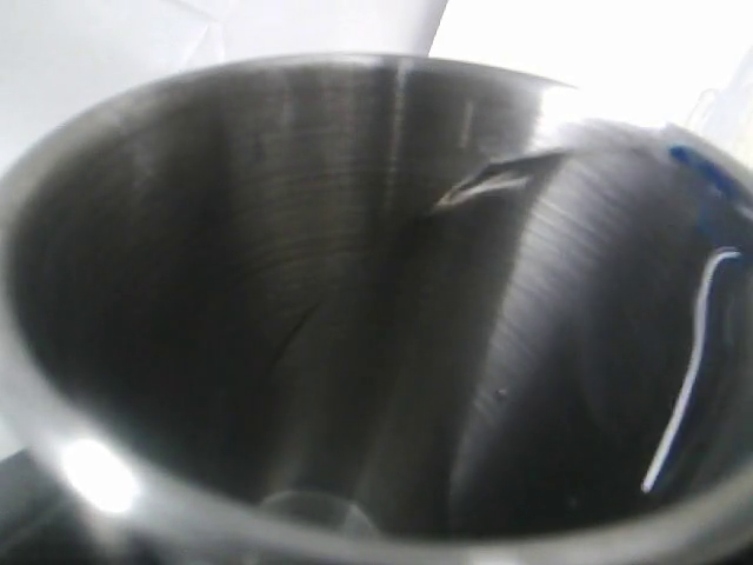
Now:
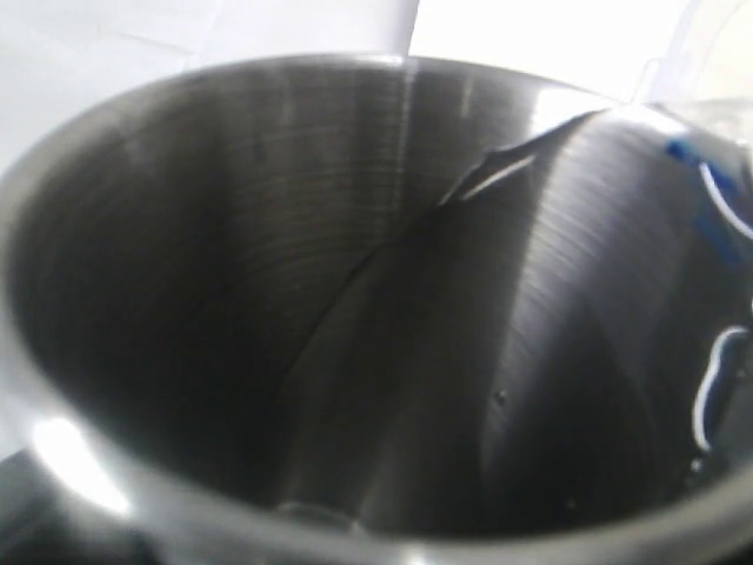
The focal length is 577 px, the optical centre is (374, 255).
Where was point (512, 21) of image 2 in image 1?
[536, 40]
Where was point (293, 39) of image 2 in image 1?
[317, 23]
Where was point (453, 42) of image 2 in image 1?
[474, 52]
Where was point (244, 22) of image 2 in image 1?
out of view
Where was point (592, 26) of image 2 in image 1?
[615, 57]
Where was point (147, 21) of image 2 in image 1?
out of view
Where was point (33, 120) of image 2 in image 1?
[48, 61]
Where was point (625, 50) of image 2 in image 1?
[644, 84]
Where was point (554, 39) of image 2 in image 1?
[576, 64]
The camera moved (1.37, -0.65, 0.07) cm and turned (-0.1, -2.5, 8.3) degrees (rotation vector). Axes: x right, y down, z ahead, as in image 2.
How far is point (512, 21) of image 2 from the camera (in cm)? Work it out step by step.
In image 1: (536, 40)
Lens distortion: small
Without the rotation = (536, 40) rotated by (0.1, 2.5, -8.3) degrees = (530, 13)
Shift in x = 530 − 512 = 18 px
Pixels from centre = 530 − 374 = 156 px
Depth = (focal length × move right − pixels from centre × move ahead) ÷ shift = (577 × 1.37 − 156 × 0.07) ÷ 18 = (790.49 − 10.92) ÷ 18 = 779.57 ÷ 18 = 43.3 cm
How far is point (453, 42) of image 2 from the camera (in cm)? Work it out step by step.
In image 1: (474, 52)
Lens distortion: small
Without the rotation = (474, 52) rotated by (0.1, 2.5, -8.3) degrees = (469, 35)
Shift in x = 469 − 453 = 16 px
Pixels from centre = 469 − 374 = 95 px
Depth = (focal length × move right − pixels from centre × move ahead) ÷ shift = (577 × 1.37 − 95 × 0.07) ÷ 16 = (790.49 − 6.65) ÷ 16 = 783.84 ÷ 16 = 49.0 cm
